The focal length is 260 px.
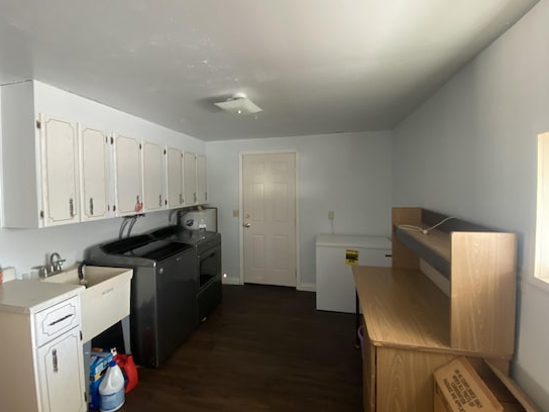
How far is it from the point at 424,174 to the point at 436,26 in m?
1.47

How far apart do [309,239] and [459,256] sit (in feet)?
8.82

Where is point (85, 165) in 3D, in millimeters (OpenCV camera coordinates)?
(-1542, -337, 2014)

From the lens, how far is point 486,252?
126 cm

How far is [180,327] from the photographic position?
255 cm

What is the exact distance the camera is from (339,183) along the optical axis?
12.4 feet

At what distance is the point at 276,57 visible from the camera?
1418 mm

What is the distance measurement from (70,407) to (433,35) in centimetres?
301

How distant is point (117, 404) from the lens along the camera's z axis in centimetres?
188

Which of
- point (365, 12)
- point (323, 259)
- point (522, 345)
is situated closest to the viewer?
point (365, 12)

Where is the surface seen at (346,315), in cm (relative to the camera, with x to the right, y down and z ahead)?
(87, 133, 329)

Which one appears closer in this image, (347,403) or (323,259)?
(347,403)

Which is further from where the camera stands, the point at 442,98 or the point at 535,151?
the point at 442,98

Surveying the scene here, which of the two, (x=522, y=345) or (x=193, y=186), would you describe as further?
(x=193, y=186)

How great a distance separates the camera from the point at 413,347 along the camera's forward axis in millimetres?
1379

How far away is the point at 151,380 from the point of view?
215 centimetres

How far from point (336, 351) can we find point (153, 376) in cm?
164

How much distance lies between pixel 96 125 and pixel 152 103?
51 centimetres

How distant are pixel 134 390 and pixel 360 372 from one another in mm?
1841

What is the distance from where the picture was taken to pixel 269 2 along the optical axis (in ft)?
3.21

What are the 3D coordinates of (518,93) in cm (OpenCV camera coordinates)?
(110, -52, 120)

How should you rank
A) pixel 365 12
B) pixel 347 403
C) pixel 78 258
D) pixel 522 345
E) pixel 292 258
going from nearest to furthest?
pixel 365 12 < pixel 522 345 < pixel 347 403 < pixel 78 258 < pixel 292 258

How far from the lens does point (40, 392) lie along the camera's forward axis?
1.49 meters
